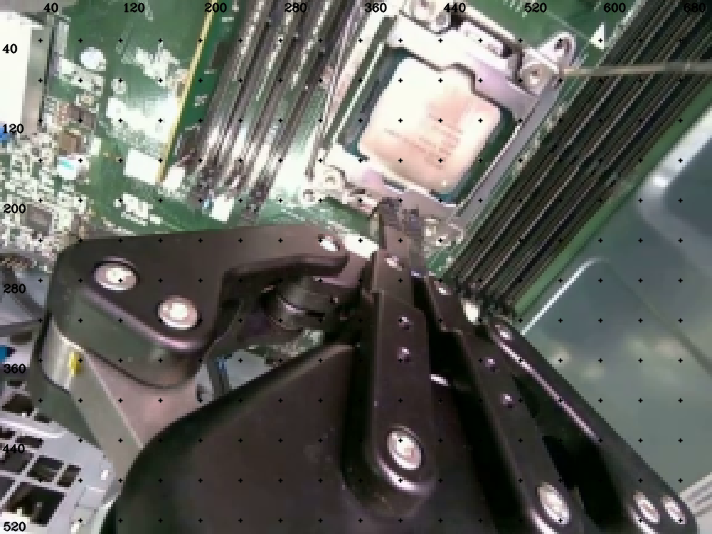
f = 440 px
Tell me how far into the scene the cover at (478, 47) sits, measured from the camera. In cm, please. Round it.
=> 15 cm
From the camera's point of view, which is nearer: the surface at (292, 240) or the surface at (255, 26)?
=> The surface at (292, 240)
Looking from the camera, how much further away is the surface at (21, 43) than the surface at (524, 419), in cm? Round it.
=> 7 cm
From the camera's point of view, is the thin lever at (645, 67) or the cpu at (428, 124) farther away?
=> The cpu
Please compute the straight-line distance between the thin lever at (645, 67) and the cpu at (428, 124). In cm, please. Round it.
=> 7 cm
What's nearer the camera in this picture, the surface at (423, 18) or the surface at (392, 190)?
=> The surface at (423, 18)
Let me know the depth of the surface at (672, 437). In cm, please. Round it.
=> 13 cm
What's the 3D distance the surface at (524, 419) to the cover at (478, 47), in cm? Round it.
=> 13 cm
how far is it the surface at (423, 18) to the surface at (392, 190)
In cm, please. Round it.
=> 6 cm
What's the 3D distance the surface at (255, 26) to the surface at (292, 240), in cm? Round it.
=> 9 cm
